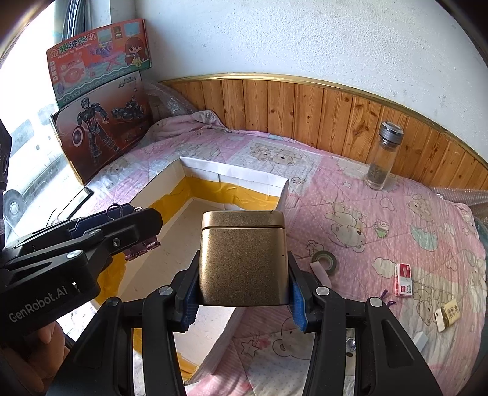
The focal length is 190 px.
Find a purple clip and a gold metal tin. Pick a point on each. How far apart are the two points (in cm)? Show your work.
Purple clip: pixel (384, 293), depth: about 23.3 cm
Gold metal tin: pixel (242, 259), depth: about 9.1 cm
Difference in the image plane: about 27.7 cm
Depth difference = 23.3 - 9.1 = 14.2 cm
Total distance = sqrt(difference in the image plane^2 + depth difference^2) = sqrt(27.7^2 + 14.2^2) = 31.1 cm
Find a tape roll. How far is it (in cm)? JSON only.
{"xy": [325, 261], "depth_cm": 30.4}
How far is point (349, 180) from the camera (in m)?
0.46
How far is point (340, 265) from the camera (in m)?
0.30
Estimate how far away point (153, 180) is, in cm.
30.5
